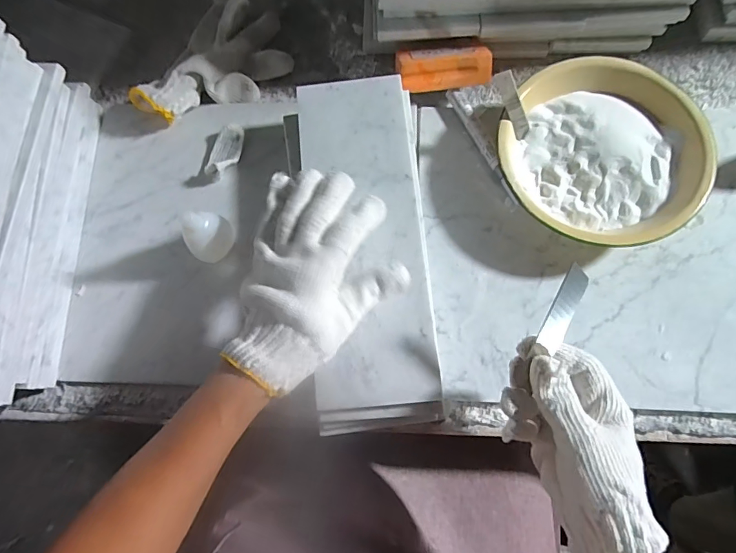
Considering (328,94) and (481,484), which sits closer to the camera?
(328,94)

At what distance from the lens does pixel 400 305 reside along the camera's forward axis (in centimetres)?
36.3

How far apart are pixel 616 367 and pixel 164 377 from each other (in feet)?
1.39

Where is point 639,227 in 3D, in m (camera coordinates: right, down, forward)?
(0.250, -0.045, 0.398)

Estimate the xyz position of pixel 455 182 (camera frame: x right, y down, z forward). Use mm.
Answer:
(91, -97, 449)

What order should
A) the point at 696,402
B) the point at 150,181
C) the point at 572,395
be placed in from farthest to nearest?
the point at 150,181
the point at 696,402
the point at 572,395

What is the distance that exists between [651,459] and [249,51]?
124.5 centimetres

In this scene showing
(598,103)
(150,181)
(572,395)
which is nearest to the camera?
(572,395)

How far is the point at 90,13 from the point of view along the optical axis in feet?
1.79

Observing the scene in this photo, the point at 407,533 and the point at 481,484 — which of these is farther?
the point at 481,484

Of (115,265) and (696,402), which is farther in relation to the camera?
(115,265)

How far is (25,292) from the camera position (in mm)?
392

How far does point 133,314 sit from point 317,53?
14.24 inches

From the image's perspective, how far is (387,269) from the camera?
331 mm

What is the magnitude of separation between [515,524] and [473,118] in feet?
1.37

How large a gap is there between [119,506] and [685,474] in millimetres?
1320

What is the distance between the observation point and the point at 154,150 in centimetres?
48.5

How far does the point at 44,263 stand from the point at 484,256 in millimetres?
424

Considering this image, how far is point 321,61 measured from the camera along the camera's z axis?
1.703ft

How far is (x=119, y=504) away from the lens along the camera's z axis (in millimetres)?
277

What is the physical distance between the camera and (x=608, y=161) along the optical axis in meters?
0.41

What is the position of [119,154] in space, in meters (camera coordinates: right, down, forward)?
(-0.278, -0.137, 0.485)

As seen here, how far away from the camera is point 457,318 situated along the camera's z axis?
406 millimetres
